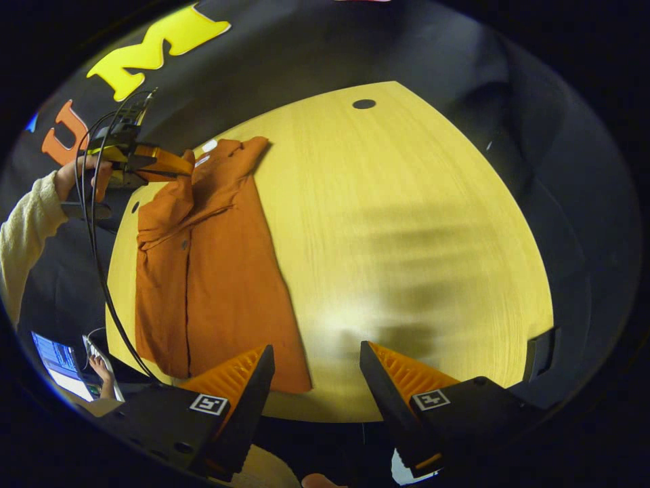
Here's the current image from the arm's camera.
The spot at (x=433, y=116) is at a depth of 33 centimeters.
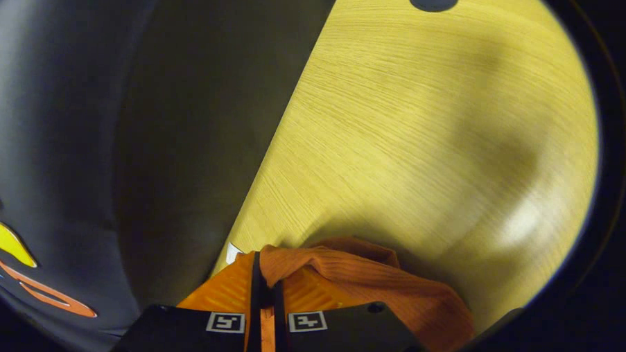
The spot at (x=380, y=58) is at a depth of 23 centimeters.
